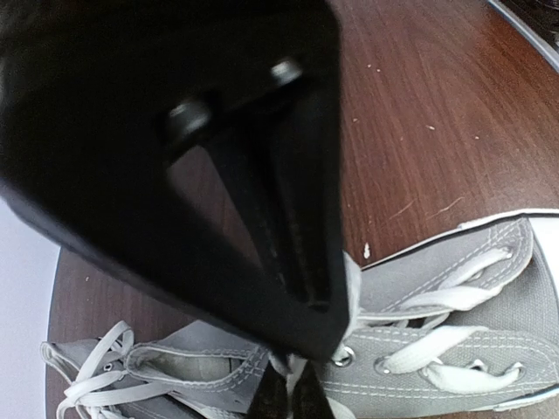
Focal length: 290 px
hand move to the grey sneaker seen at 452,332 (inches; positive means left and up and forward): [-2.2, 0.7, -0.1]
